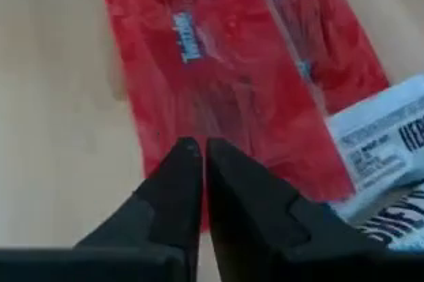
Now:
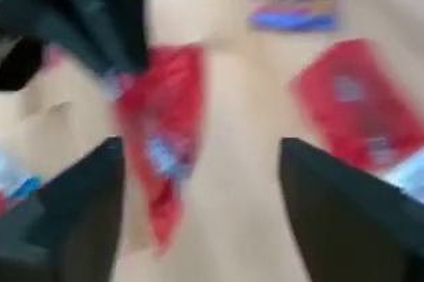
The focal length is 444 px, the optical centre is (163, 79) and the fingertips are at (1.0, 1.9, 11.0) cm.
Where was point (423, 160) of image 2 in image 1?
[376, 114]
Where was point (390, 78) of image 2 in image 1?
out of view
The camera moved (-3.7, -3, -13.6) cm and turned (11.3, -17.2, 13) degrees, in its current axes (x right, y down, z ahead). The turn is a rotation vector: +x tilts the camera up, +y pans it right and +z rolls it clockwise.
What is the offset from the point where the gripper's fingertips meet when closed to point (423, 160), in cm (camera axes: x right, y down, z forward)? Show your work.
In image 1: (376, 114)
Lens distortion: small
With the camera's turn undone = (376, 114) rotated by (-11.3, 17.2, -13) degrees = (599, 143)
Disparity in x = 599 - 423 = 176 px
Pixels from centre = 599 - 163 = 436 px
Depth = (focal length * move right - pixels from centre * move ahead) / disparity = (444 * (-3.7) - 436 * (-13.6)) / 176 = (-1642.8 - (-5929.6)) / 176 = 4286.8 / 176 = 24.4 cm
Right of the camera: about 14.5 cm
Down from the camera: about 4.5 cm
From the fingertips = (right, down, depth) - fingertips = (14.5, 4.5, 24.4) - (1.0, 1.9, 11.0) = (13.5, 2.6, 13.4) cm
If I closed now, would that point be between the fingertips? no
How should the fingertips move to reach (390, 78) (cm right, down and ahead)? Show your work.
In image 1: out of view, so can't triangulate
Estimated depth: about 30.3 cm
Right of the camera = (x - centre x) * depth / focal length = (390 - 163) * 30.3 / 444 = 15.5 cm
Down from the camera = (y - centre y) * depth / focal length = (78 - 79) * 30.3 / 444 = -0.1 cm
From the fingertips = (right, down, depth) - fingertips = (15.5, -0.1, 30.3) - (1.0, 1.9, 11.0) = (14.5, -2.0, 19.3) cm
If I closed now, would that point be between the fingertips? no
